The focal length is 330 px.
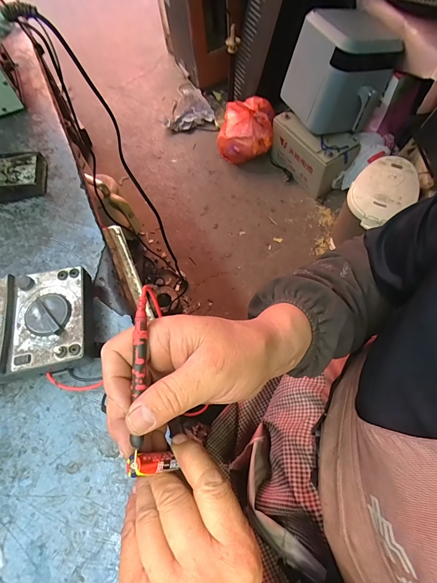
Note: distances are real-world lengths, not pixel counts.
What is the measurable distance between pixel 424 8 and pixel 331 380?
1548mm

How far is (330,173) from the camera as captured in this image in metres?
1.350

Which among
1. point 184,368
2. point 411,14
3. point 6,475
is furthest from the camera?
point 411,14

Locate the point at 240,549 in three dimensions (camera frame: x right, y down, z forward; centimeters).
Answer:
(1.3, 14.9, 19.0)

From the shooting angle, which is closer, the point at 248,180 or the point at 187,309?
the point at 187,309

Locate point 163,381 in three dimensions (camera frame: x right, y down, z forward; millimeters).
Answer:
(-36, 59, 214)

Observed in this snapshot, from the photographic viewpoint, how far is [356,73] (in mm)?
1202

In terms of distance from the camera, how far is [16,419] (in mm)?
339

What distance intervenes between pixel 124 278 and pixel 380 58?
1400 millimetres

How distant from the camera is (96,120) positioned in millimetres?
1802

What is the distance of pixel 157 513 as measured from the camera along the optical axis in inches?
8.27

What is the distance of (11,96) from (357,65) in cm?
119.3

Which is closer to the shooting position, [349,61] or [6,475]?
[6,475]

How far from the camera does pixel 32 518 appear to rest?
0.987 feet

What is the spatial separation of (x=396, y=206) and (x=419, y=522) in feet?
3.321

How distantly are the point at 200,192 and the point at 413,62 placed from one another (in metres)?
1.000

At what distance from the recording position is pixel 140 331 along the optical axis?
0.227 metres

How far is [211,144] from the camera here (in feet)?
5.237

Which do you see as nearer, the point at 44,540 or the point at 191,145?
the point at 44,540

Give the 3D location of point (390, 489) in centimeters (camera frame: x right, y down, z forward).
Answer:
(13.8, 15.9, 26.3)

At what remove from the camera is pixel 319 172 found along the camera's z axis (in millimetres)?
1341

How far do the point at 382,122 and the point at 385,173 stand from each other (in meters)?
0.445

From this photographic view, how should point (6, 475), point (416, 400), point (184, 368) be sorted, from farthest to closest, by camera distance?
point (6, 475) → point (416, 400) → point (184, 368)
